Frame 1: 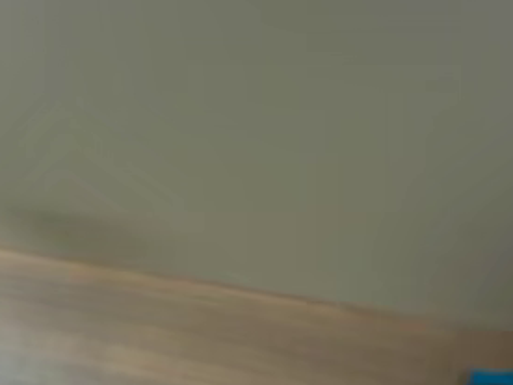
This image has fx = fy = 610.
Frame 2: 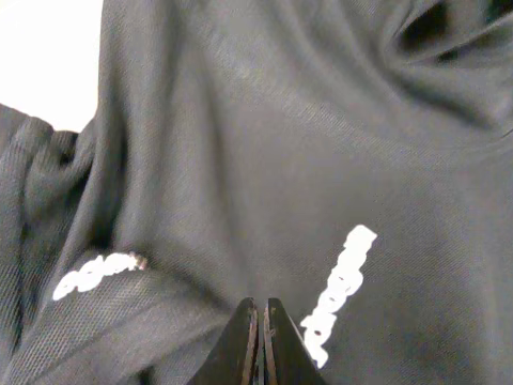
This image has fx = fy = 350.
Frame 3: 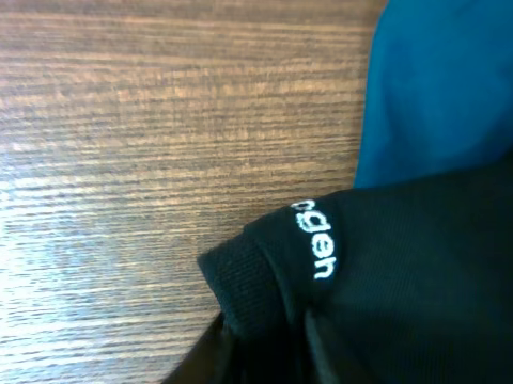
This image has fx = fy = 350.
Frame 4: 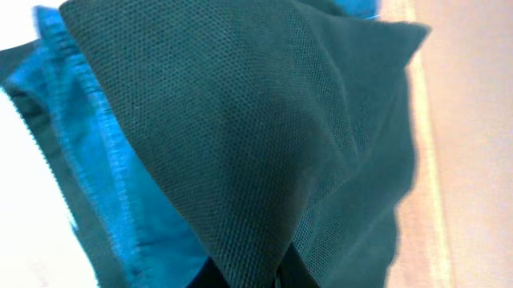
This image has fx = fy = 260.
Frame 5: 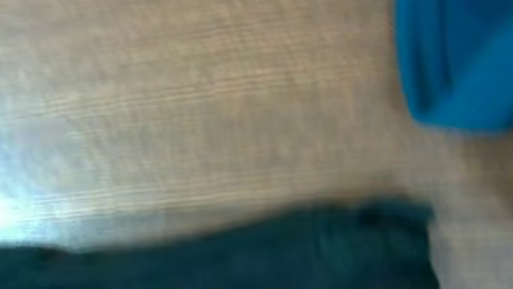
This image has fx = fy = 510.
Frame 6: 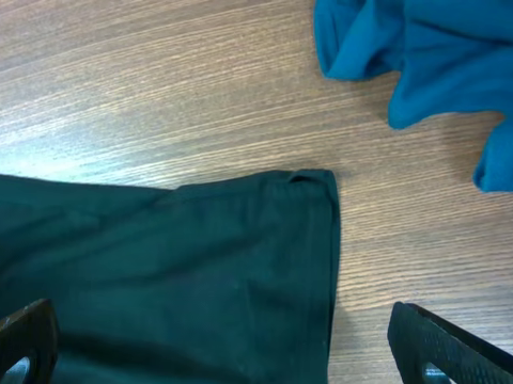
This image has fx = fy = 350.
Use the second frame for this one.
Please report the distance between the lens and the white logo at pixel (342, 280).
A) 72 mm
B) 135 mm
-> B) 135 mm
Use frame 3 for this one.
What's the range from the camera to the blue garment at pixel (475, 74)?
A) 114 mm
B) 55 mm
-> A) 114 mm
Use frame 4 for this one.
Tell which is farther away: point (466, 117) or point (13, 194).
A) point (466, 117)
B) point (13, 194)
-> A) point (466, 117)
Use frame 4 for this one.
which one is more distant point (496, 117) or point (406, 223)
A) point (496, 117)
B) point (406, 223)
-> B) point (406, 223)
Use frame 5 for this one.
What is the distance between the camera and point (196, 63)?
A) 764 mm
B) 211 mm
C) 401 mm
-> B) 211 mm
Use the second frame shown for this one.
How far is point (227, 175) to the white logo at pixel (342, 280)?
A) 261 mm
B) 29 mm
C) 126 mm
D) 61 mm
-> D) 61 mm
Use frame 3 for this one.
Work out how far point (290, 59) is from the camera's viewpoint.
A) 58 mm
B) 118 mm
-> B) 118 mm
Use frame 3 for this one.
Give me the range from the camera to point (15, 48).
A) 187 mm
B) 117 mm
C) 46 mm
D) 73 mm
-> B) 117 mm
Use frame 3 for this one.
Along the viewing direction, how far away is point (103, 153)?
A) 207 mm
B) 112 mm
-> B) 112 mm
